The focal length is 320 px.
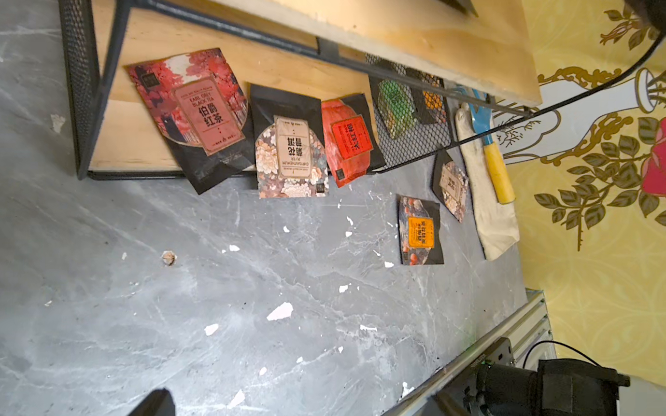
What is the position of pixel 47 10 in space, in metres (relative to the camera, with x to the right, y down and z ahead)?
(-0.182, -0.117, 0.190)

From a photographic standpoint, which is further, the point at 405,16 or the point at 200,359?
the point at 200,359

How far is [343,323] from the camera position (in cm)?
32.0

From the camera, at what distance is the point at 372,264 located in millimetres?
365

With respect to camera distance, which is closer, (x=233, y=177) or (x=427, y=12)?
(x=427, y=12)

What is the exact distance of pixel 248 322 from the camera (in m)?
0.25

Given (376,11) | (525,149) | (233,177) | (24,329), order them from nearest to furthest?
(376,11), (24,329), (233,177), (525,149)

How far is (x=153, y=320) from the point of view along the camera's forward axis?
20.1 cm

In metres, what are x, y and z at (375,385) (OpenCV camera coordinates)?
(0.043, 0.174, 0.336)

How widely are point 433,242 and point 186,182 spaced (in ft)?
1.10

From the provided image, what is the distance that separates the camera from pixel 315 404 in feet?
0.92

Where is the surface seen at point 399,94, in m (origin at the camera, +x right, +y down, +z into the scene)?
(0.083, -0.138, 0.446)

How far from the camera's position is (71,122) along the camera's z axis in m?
0.19

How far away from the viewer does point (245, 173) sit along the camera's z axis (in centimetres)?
26.0

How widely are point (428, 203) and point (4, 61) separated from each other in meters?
0.43

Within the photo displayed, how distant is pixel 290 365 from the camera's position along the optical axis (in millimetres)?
270

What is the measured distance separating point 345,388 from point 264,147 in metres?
0.22

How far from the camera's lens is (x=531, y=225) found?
0.71 metres

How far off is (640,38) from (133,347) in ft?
2.65

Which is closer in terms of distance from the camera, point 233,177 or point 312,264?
point 233,177

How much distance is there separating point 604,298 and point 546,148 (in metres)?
0.28

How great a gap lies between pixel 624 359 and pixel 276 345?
0.69 metres

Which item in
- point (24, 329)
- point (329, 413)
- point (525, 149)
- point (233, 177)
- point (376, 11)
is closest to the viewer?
point (376, 11)
